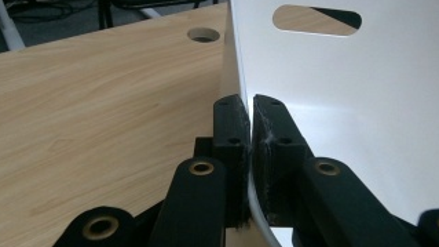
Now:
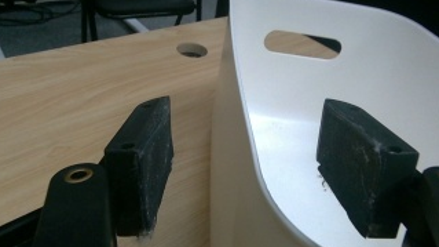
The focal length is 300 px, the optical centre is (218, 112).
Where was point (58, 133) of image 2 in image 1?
[61, 125]
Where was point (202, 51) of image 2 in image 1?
[215, 36]
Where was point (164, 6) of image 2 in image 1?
out of view
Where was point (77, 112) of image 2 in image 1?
[81, 103]
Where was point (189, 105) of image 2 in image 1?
[198, 93]
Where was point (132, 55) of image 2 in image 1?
[140, 43]
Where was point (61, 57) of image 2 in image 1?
[67, 47]
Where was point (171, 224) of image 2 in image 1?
hidden
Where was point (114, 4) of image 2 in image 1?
out of view
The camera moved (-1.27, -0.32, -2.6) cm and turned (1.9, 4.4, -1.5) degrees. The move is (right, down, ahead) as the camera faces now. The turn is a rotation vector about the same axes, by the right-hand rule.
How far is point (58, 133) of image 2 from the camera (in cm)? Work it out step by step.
Same point in image 1: (61, 125)
Lens distortion: small
Without the rotation = (61, 125) rotated by (-1.9, -4.4, 1.5) degrees = (30, 131)
Parallax in x = 30 − 58 = -28 px
Pixels from centre = 30 − 218 = -188 px
Depth = (focal length × move right − pixels from centre × move ahead) ÷ parallax = (300 × (-1.27) − (-188) × (-2.6)) ÷ (-28) = (-381 − 488.8) ÷ (-28) = -869.8 ÷ (-28) = 31.1 cm
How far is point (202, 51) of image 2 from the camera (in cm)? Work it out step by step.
Same point in image 1: (215, 36)
Lens distortion: small
Without the rotation = (215, 36) rotated by (-1.9, -4.4, 1.5) degrees = (194, 46)
Parallax in x = 194 − 202 = -8 px, too small to triangulate
Depth ≈ 48.2 cm
